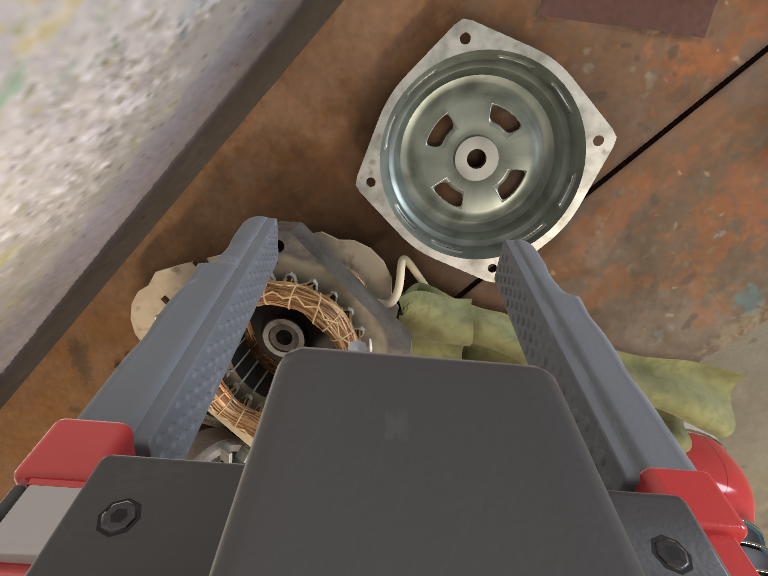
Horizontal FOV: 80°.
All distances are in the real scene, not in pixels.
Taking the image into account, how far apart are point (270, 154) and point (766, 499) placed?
137.2cm

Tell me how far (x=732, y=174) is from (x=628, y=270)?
8.2cm

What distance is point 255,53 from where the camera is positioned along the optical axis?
339mm

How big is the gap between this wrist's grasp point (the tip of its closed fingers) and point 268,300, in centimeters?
9.2

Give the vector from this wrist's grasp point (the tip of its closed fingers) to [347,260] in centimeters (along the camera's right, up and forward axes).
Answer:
(-2.5, 0.3, 12.4)

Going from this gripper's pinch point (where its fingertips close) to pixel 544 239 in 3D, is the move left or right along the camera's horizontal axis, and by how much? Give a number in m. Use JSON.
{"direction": "right", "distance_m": 0.095}

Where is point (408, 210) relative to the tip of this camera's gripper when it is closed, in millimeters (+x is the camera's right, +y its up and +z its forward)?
(14, 37, 133)

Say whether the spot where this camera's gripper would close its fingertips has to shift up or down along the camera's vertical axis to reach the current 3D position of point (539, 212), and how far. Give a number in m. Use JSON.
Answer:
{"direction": "up", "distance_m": 0.034}

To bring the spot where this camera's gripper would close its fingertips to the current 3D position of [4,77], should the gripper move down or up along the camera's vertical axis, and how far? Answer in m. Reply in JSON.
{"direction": "up", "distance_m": 0.068}

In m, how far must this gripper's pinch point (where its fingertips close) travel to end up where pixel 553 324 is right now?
0.069

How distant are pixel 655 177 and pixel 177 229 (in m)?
0.330

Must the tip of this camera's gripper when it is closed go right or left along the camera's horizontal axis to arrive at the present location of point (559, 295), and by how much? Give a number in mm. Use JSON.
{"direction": "right", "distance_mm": 48}

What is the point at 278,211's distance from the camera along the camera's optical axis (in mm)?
326

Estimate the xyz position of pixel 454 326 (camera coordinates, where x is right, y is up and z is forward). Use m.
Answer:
(0.047, -0.025, 0.302)

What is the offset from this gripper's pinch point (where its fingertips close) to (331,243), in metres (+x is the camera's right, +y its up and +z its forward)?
(-0.035, 0.014, 0.122)

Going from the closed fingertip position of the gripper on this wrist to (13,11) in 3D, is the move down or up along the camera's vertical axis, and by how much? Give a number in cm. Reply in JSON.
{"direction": "up", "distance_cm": 8.2}

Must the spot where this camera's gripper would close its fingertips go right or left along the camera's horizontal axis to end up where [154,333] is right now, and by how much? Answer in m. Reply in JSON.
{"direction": "left", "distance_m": 0.052}

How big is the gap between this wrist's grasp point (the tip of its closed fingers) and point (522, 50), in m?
0.152

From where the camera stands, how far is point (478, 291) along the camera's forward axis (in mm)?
329

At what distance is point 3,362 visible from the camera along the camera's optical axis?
1.493ft
